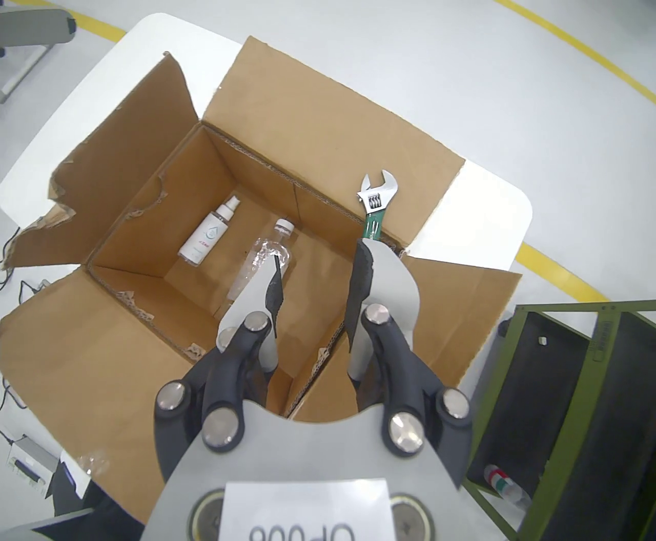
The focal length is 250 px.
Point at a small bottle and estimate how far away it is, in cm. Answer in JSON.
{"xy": [499, 480], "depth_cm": 73.2}
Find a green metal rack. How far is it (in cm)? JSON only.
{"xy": [565, 390], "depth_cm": 83.8}
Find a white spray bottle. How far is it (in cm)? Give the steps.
Position in the image: (209, 233)
Opposite edges: (186, 260), (237, 197)
Apparent size = sqrt((237 - 186)^2 + (260 - 197)^2) = 81 px
Actual size ≈ 13.5 cm
Distance = focal length * actual size / apparent size = 250 * 13.5 / 81 = 41.7 cm
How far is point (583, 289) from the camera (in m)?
1.024
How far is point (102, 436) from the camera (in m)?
0.205
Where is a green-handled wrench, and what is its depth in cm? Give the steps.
Position in the image: (377, 199)
Opposite edges: (358, 198), (386, 208)
Apparent size = sqrt((386 - 358)^2 + (208 - 198)^2) = 30 px
Actual size ≈ 3.2 cm
Distance = focal length * actual size / apparent size = 250 * 3.2 / 30 = 26.7 cm
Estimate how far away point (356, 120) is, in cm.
27.9
